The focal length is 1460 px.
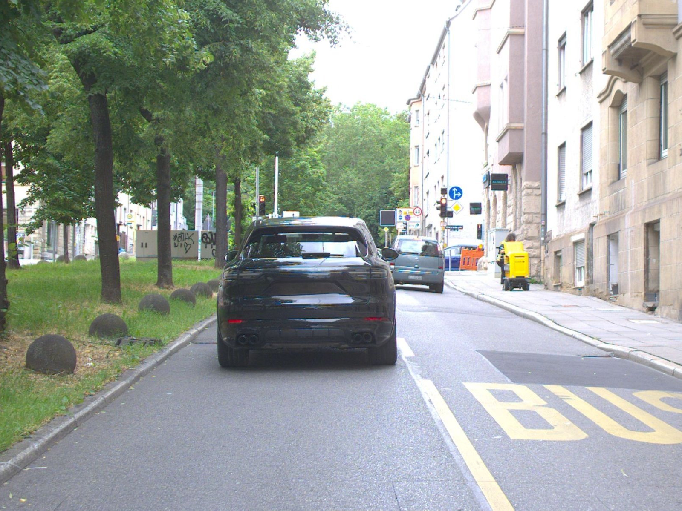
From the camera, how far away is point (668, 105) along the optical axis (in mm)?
29603

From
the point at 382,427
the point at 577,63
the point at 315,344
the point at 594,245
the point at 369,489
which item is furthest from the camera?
the point at 577,63

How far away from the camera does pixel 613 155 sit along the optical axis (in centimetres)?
3514

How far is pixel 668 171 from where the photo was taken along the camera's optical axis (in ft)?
94.7

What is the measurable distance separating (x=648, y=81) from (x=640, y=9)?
7.87 feet

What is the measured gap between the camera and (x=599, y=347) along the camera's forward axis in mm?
21350

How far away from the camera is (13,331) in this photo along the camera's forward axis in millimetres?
16052

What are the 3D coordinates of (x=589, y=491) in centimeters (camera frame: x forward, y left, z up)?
(872, -148, -140)

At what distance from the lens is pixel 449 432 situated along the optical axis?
11194 millimetres

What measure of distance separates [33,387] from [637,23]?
1852 centimetres

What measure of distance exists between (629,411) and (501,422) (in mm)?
1669

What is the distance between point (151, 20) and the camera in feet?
58.3

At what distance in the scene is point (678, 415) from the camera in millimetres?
12720

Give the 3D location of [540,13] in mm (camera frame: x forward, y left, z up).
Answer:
(49061, -6707, 8087)

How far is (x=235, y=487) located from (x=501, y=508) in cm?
172

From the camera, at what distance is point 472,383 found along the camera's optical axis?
48.3 ft

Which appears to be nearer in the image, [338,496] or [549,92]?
[338,496]

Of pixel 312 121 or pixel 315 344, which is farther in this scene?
pixel 312 121

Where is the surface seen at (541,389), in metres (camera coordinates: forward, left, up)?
(14.53, -2.00, -1.32)

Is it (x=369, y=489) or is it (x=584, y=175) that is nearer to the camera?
(x=369, y=489)

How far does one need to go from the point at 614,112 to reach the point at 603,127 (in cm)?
198

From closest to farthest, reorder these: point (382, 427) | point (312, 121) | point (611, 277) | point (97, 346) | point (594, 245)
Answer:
point (382, 427)
point (97, 346)
point (611, 277)
point (594, 245)
point (312, 121)

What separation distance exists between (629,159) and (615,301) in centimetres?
332
